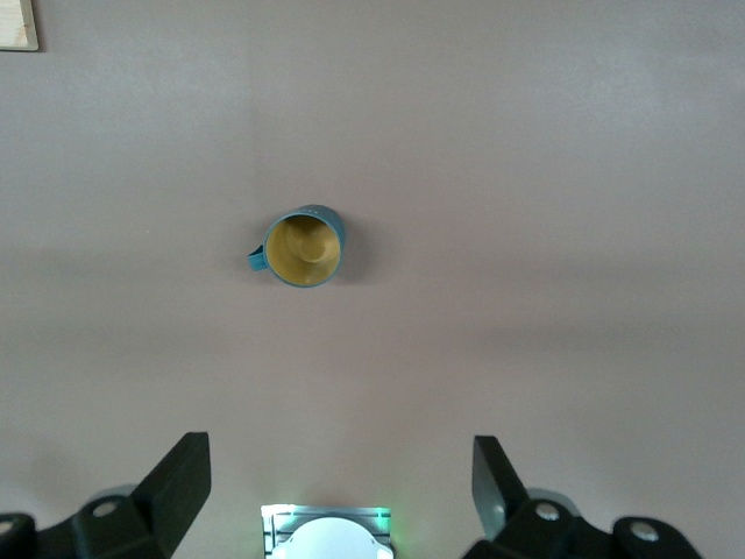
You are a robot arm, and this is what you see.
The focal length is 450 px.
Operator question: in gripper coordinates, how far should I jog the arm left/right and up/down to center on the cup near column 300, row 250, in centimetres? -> The gripper should go 7.9 cm to the left and 5.1 cm up.
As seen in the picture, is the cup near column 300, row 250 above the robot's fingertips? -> Yes.
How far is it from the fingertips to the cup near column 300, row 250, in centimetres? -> 42.2 cm in a straight line.
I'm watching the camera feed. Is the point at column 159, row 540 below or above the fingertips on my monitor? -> In the 2D image, the point at column 159, row 540 is below the fingertips.
